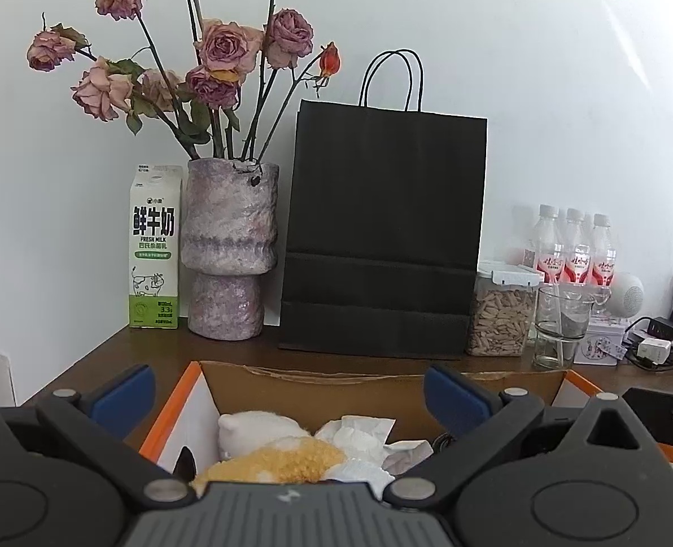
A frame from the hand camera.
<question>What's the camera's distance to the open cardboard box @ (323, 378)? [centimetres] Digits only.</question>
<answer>31.3</answer>
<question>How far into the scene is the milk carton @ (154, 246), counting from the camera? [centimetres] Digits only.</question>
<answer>53.5</answer>
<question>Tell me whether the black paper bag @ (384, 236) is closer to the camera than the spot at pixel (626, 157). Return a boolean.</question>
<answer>true</answer>
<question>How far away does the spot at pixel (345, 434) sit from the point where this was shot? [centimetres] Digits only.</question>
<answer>29.0</answer>
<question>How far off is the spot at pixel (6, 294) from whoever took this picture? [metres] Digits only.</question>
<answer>0.630</answer>
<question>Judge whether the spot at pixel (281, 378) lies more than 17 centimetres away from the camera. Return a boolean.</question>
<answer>true</answer>
